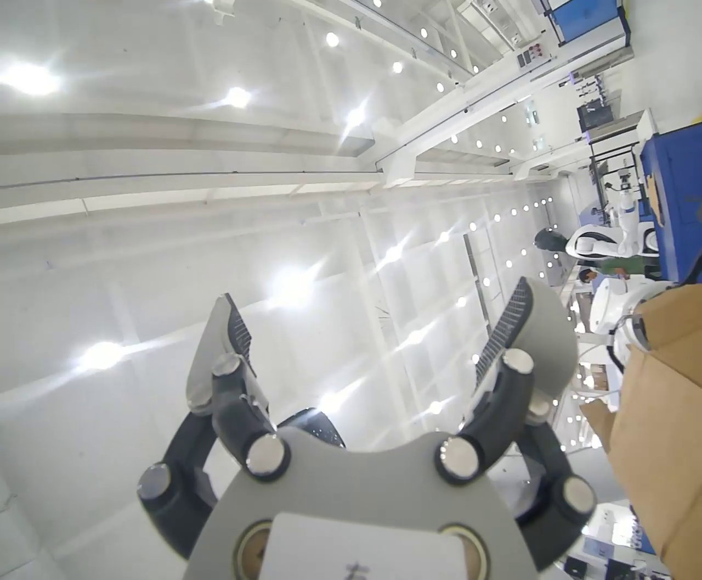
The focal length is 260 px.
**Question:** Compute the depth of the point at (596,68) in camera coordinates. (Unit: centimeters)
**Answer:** 412.6 centimeters.

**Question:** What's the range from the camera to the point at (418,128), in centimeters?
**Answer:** 453.9 centimeters.

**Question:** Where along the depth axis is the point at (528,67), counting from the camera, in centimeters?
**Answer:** 387.7 centimeters.

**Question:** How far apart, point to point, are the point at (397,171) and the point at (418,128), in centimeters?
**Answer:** 76.8 centimeters.

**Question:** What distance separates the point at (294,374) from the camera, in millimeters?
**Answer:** 3652 millimeters.

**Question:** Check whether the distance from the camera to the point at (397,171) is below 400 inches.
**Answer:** Yes.

